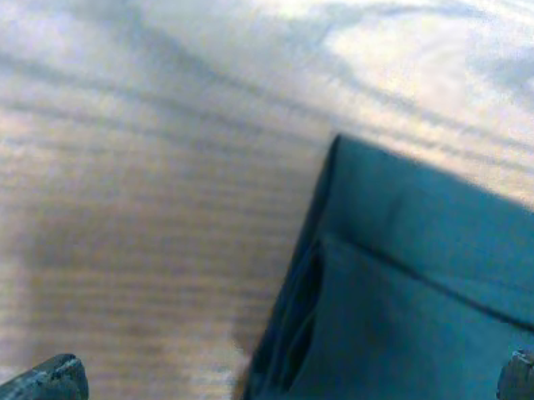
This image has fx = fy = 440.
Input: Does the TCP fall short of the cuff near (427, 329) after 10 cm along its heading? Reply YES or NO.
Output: NO.
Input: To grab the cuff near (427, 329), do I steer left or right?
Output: right
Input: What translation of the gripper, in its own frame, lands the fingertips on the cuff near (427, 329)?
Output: Right by 5.4 cm, then down by 4.4 cm, then forward by 6.9 cm.
